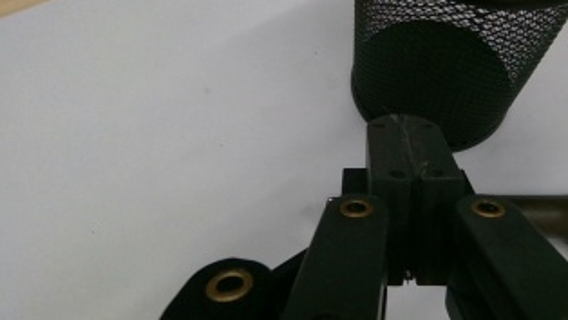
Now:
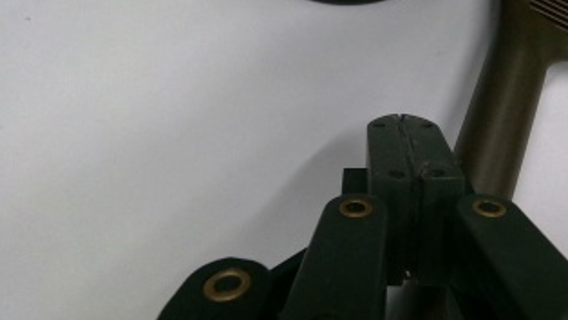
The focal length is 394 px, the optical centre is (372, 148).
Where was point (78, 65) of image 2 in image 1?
[249, 180]
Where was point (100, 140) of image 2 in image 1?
[259, 234]
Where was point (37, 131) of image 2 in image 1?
[221, 223]
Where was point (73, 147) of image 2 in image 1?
[242, 237]
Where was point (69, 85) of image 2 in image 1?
[242, 194]
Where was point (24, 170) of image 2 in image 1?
[211, 250]
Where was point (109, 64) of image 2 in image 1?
[268, 181]
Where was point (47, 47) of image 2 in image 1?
[231, 166]
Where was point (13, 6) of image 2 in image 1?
[213, 136]
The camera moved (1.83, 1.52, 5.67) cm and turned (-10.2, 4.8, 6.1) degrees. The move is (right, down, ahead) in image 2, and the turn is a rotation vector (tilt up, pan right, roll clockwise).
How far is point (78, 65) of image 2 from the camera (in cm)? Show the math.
Same point in image 1: (249, 180)
Lens distortion: small
Without the rotation = (249, 180) rotated by (10.2, -4.8, -6.1) degrees = (212, 125)
Shift in x = 212 - 78 = 134 px
Pixels from centre = 212 - 372 = -160 px
Depth = (focal length * move right - pixels from centre * move ahead) / shift = (394 * 1.83 - (-160) * 5.67) / 134 = (721.02 - (-907.2)) / 134 = 1628.22 / 134 = 12.2 cm
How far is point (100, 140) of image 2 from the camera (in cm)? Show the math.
Same point in image 1: (259, 234)
Lens distortion: small
Without the rotation = (259, 234) rotated by (10.2, -4.8, -6.1) degrees = (232, 177)
Shift in x = 232 - 100 = 132 px
Pixels from centre = 232 - 372 = -140 px
Depth = (focal length * move right - pixels from centre * move ahead) / shift = (394 * 1.83 - (-140) * 5.67) / 132 = (721.02 - (-793.8)) / 132 = 1514.82 / 132 = 11.5 cm
